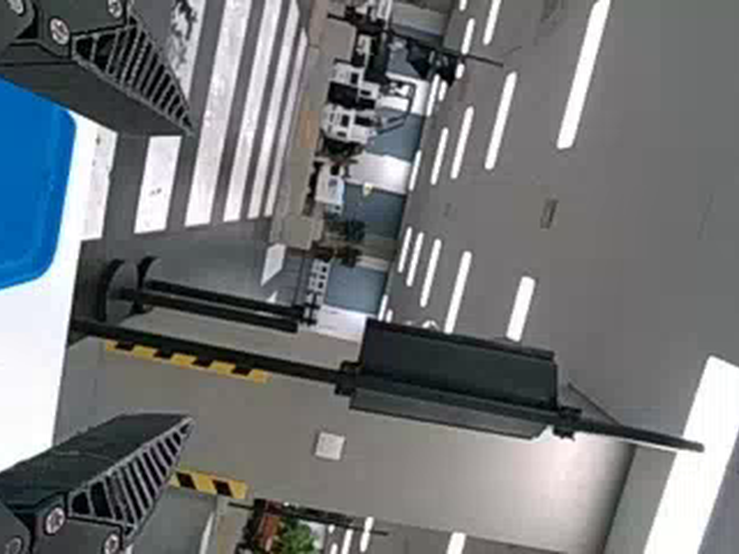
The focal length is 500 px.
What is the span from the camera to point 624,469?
2.44 m

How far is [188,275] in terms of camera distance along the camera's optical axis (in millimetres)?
3263

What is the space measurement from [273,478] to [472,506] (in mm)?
969

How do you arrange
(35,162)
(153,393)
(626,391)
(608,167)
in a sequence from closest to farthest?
1. (35,162)
2. (153,393)
3. (626,391)
4. (608,167)

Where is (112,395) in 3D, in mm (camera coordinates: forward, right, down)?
(2314, -1187, 550)

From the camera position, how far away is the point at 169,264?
114.77 inches

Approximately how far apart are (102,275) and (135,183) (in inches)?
17.61

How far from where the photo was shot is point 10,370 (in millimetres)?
464

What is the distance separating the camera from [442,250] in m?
7.45

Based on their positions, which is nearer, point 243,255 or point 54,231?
point 54,231

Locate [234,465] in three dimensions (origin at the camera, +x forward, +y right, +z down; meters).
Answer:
(2.370, -0.637, 0.892)

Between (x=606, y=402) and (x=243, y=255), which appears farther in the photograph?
(x=243, y=255)

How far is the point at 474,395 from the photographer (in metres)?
1.67

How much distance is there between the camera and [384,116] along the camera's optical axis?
31.043ft

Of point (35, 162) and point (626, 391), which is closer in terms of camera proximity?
point (35, 162)

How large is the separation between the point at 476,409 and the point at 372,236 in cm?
809.2

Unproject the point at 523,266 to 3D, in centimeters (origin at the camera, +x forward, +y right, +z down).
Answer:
(449.2, 138.6, -9.4)

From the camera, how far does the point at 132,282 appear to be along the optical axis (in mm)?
2377

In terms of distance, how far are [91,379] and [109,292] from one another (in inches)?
16.69

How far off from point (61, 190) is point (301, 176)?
5921 millimetres

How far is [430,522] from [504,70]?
18.795 ft

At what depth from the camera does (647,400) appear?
2.46 m

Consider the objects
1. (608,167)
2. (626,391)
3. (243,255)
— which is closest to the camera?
(626,391)
